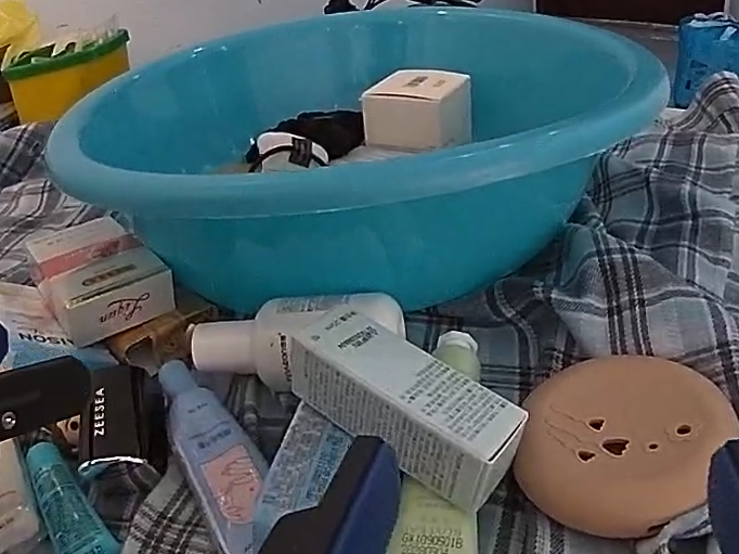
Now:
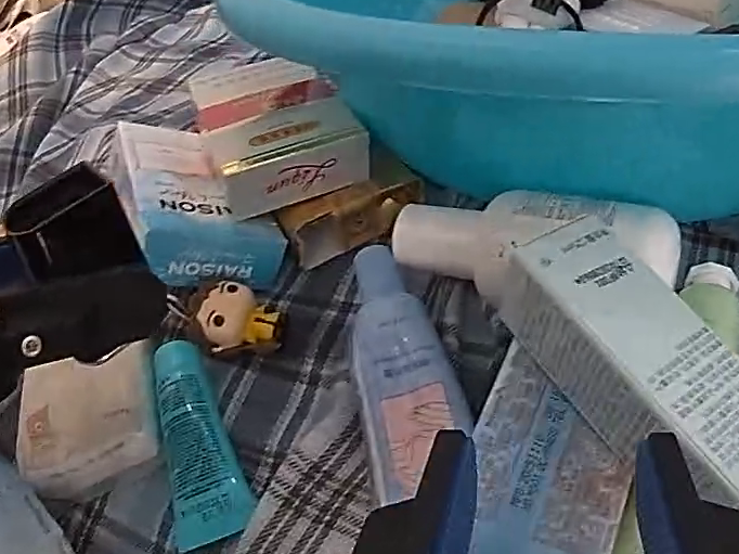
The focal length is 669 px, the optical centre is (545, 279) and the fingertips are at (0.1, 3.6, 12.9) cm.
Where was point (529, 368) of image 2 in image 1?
[302, 418]
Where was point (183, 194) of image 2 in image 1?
[35, 330]
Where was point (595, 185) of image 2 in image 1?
[347, 283]
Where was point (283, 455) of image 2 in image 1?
[136, 510]
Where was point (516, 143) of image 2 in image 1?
[282, 259]
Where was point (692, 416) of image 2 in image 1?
[436, 414]
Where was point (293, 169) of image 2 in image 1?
[117, 303]
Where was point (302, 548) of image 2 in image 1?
out of view
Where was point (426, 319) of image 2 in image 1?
[221, 403]
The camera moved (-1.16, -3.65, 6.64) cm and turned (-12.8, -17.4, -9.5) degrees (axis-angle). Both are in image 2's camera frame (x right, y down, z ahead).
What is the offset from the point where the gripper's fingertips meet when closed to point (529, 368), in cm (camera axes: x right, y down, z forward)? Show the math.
Same point in image 1: (302, 418)
Lens distortion: noticeable, but triangulation still works here
With the camera's turn undone = (302, 418) rotated by (12.8, 17.4, 9.5) degrees = (511, 240)
Parallax in y = 240 - 368 = -128 px
Pixels from centre = 240 - 279 = -39 px
Depth = (focal length * move down - pixels from centre * move ahead) / parallax = (669 * (-3.65) - (-39) * 6.64) / (-128) = (-2441.85 - (-258.96)) / (-128) = -2182.89 / (-128) = 17.1 cm
Right of the camera = (x - centre x) * depth / focal length = (529 - 545) * 17.1 / 669 = -0.4 cm
Down from the camera = (y - centre y) * depth / focal length = (368 - 279) * 17.1 / 669 = 2.3 cm
From the fingertips = (right, down, depth) - fingertips = (-0.4, 2.3, 17.1) - (0.1, 3.6, 12.9) = (-0.5, -1.3, 4.2) cm
Between the fingers? no
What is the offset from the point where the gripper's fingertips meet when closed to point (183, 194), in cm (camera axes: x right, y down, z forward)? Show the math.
Same point in image 1: (35, 330)
Lens distortion: too large to triangulate
Estimated depth ~ 21.6 cm
Right of the camera ~ -13.1 cm
Down from the camera ~ -3.1 cm
From the fingertips = (right, down, depth) - fingertips = (-13.1, -3.1, 21.6) - (0.1, 3.6, 12.9) = (-13.2, -6.7, 8.7) cm
Between the fingers? no
